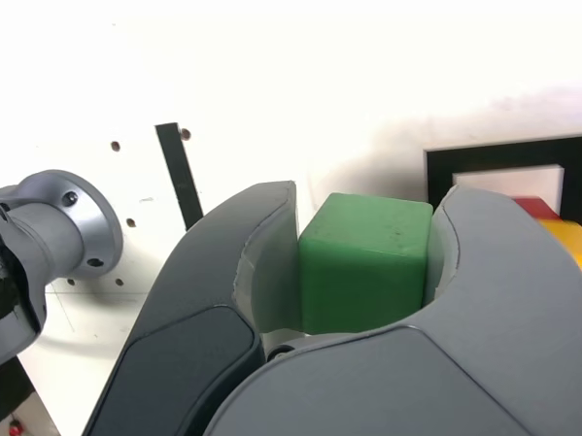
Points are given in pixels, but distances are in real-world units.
distance between point (154, 277) and point (497, 181): 28.9 centimetres
point (4, 66) vs point (366, 261) closest: point (366, 261)
point (480, 13) depth (from camera): 20.9 centimetres
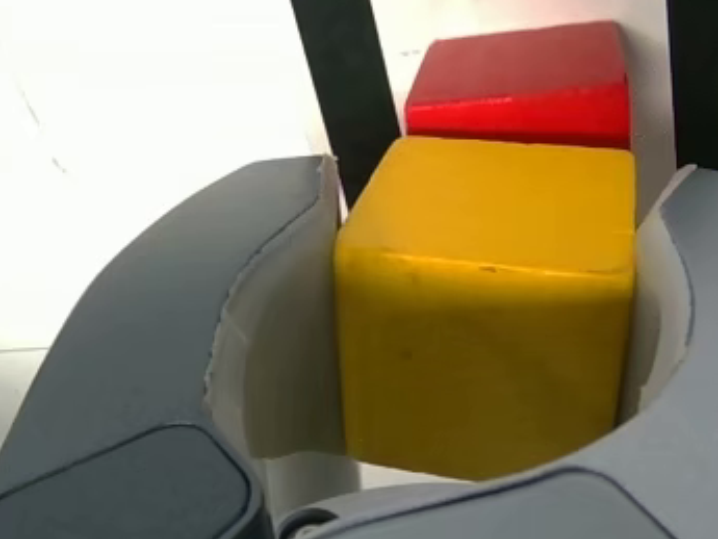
distance between point (311, 111) and point (425, 86): 5.0 centimetres
point (209, 107) vs point (694, 479) closest: point (694, 479)
point (311, 111) depth (from camera): 19.7 centimetres
